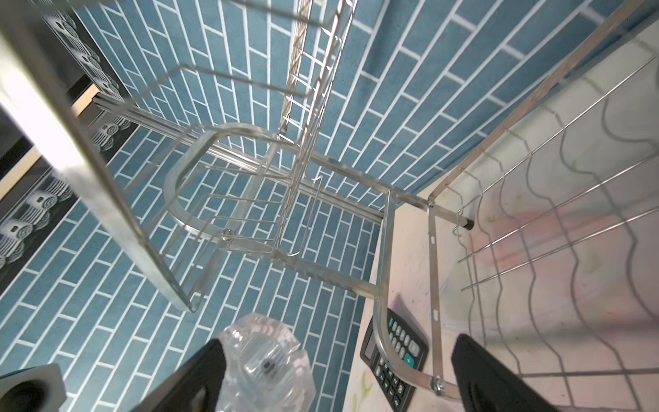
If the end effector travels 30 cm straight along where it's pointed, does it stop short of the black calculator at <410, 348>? no
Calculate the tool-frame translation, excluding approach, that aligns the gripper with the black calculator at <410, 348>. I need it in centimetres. 12.8 right / 26.8 down
